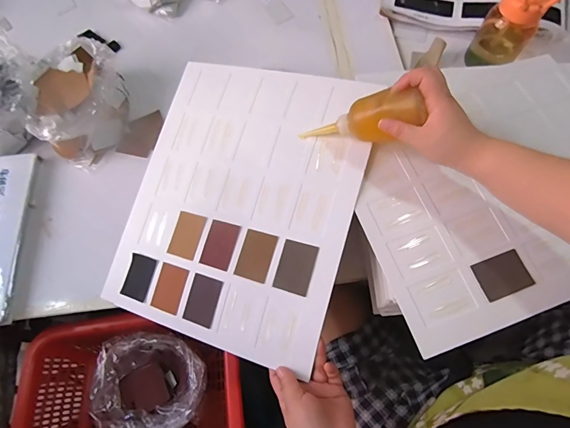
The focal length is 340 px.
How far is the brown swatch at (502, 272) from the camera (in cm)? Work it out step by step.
Endpoints: (479, 285), (524, 266)
Physical size ≈ 6.1 cm
Size in pixels = sqrt((524 - 479)^2 + (285 - 266)^2) = 49 px
Depth = focal length * physical size / size in pixels = 340 * 6.1 / 49 = 42.3 cm
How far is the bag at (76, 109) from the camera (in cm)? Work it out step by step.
Endpoints: (80, 35), (80, 168)
Physical size ≈ 25.1 cm
Size in pixels = 168 - 35 = 133 px
Depth = focal length * physical size / size in pixels = 340 * 25.1 / 133 = 64.2 cm
